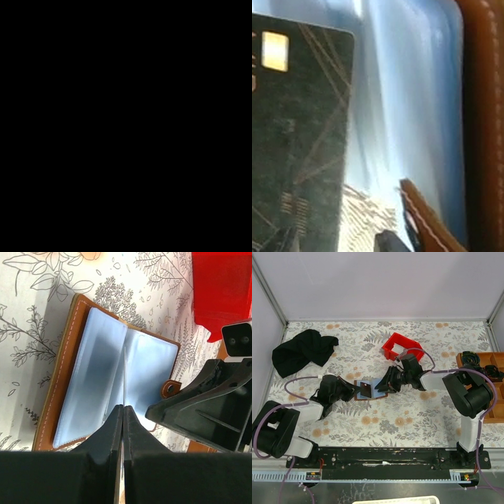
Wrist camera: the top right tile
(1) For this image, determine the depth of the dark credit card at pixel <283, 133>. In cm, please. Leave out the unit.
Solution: 17.7
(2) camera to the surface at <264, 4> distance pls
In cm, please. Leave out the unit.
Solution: 18.6
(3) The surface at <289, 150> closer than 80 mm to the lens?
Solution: No
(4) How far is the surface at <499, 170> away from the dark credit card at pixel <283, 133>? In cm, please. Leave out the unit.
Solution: 7.9
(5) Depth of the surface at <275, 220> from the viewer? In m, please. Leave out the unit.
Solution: 0.192
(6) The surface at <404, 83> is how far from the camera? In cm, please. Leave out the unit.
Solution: 13.4
